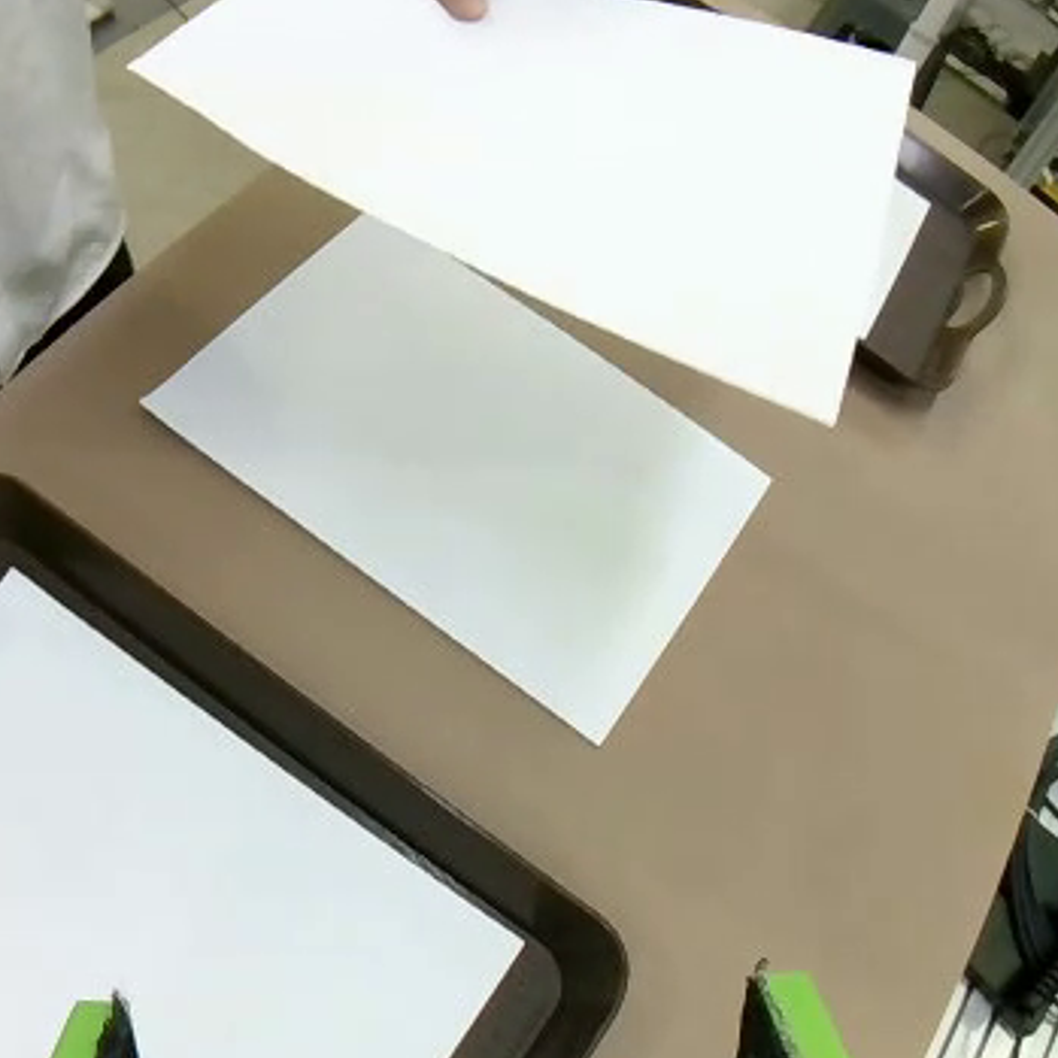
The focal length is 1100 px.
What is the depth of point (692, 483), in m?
0.600
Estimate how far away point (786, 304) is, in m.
0.361
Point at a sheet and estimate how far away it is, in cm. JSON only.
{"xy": [392, 398], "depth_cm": 58.7}
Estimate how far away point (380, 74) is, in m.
0.432
